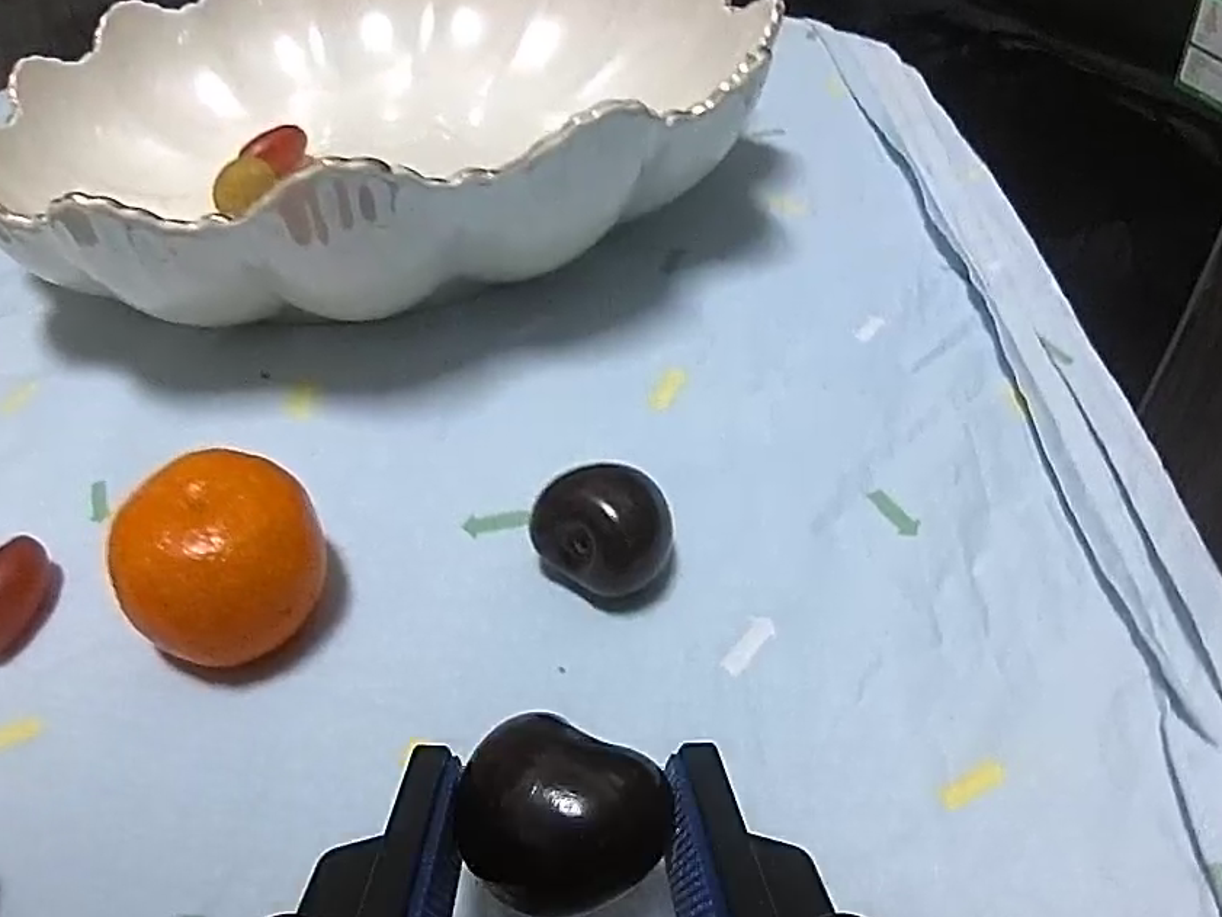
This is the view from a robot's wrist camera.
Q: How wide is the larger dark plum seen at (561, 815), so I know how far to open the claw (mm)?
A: About 27 millimetres across.
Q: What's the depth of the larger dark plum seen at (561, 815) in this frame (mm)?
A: Around 107 millimetres.
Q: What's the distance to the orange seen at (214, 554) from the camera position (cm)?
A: 15.7 centimetres or so.
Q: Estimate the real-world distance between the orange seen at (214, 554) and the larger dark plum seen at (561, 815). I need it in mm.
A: Somewhere around 87 millimetres.
